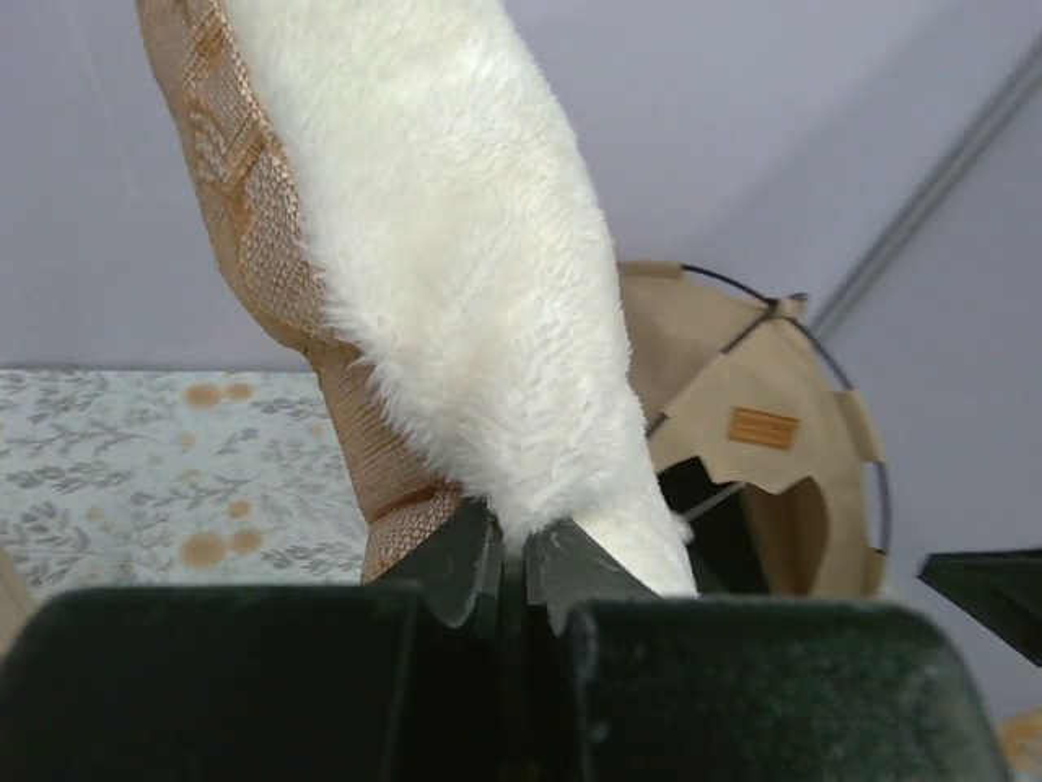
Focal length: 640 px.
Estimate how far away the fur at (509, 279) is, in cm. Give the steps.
Real size: about 6.4 cm
Opposite edges: (342, 335), (611, 246)
Size in pixels = sqrt((611 - 342)^2 + (335 - 246)^2) = 283 px
Depth = focal length * real size / size in pixels = 640 * 6.4 / 283 = 14.5 cm
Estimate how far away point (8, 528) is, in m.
0.580
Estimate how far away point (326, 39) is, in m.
0.139
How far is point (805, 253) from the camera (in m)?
0.906
